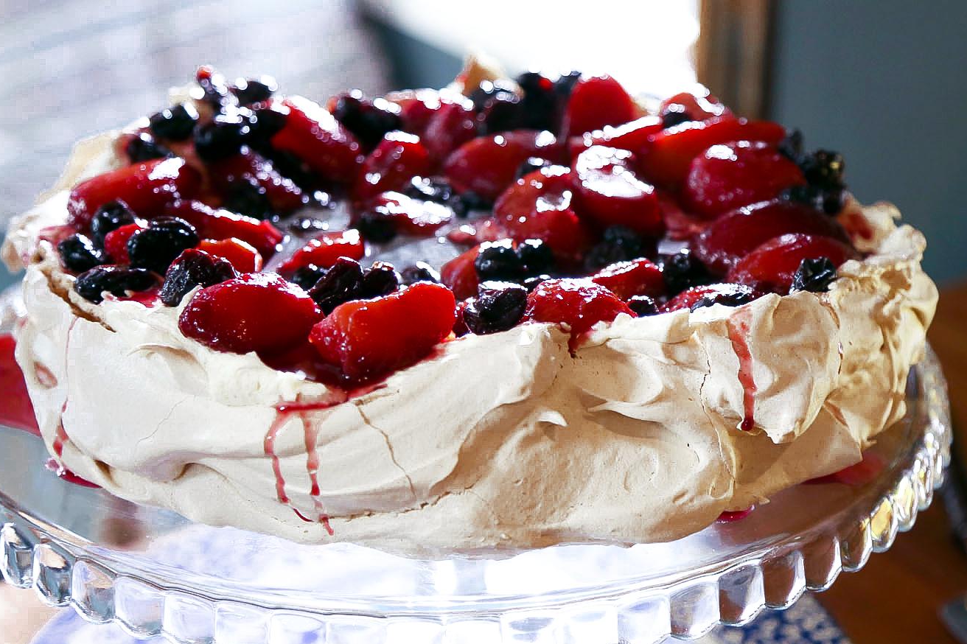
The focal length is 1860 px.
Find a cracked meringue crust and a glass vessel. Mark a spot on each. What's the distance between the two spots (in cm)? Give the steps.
Cracked meringue crust: pixel (476, 411), depth: about 52.3 cm
Glass vessel: pixel (388, 588), depth: about 53.1 cm
Offset across the image: about 5.7 cm
Depth offset = 53.1 - 52.3 = 0.8 cm
Straight-line distance = sqrt(offset across the image^2 + depth offset^2) = sqrt(5.7^2 + 0.8^2) = 5.8 cm
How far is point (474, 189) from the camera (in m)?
0.698
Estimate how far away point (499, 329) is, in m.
0.541
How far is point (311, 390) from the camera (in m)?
0.522
